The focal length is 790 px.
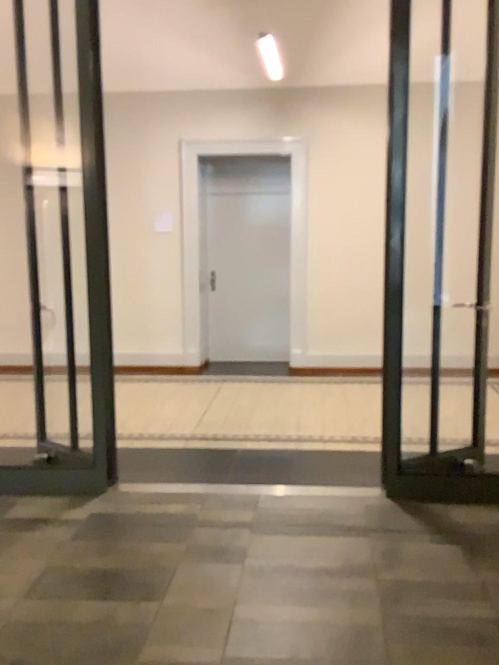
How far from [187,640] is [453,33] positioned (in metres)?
3.62

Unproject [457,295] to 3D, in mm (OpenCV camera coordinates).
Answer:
(1277, -227, 4840)

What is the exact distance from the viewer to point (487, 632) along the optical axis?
118 inches

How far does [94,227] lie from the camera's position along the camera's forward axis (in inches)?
178

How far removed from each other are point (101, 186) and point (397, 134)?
168 centimetres

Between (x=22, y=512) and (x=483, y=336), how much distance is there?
9.47 ft

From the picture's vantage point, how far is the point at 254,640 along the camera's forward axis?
295cm

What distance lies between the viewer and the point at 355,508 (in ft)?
14.2

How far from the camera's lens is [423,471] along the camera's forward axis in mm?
4662

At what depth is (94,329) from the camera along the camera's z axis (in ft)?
14.9

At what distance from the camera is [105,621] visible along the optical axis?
311cm

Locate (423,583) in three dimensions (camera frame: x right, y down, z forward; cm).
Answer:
(76, 109, 341)

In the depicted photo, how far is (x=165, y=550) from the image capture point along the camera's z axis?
3.80 metres

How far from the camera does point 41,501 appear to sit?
14.7ft

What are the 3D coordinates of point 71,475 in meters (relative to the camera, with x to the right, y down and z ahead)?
(-1.08, 0.86, 4.77)
